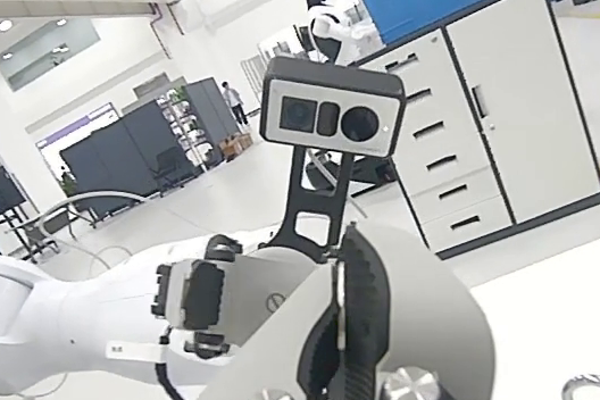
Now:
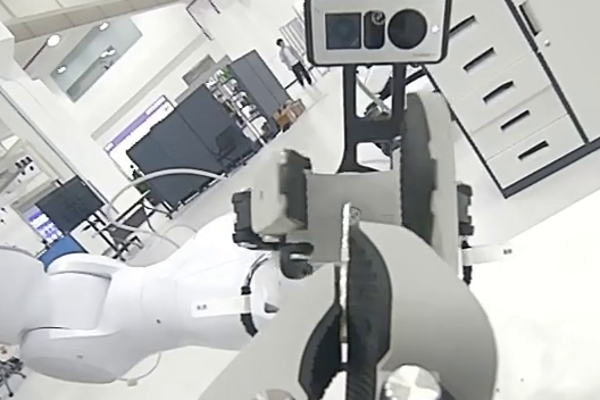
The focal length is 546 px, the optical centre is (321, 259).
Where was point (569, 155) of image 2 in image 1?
[498, 232]
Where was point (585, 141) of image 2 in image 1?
[513, 222]
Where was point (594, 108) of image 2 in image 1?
[525, 193]
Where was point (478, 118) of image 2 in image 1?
[420, 184]
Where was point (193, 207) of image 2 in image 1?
[121, 221]
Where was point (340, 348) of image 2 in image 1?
moved
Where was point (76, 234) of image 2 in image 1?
out of view
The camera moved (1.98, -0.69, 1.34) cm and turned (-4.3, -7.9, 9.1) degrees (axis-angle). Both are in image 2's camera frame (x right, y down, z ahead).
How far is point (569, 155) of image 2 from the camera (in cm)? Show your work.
Same point in image 1: (498, 232)
Lens distortion: small
With the camera's turn undone = (498, 232) rotated by (4.3, 7.9, -9.1) degrees = (577, 152)
Parallax in x = 577 − 569 = 8 px, too small to triangulate
Depth by eye ≈ 211.5 cm
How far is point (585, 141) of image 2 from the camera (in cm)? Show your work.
Same point in image 1: (513, 222)
Lens distortion: small
With the camera's turn undone = (513, 222) rotated by (4.3, 7.9, -9.1) degrees = (592, 139)
Parallax in x = 592 − 585 = 7 px, too small to triangulate
Depth by eye ≈ 207.7 cm
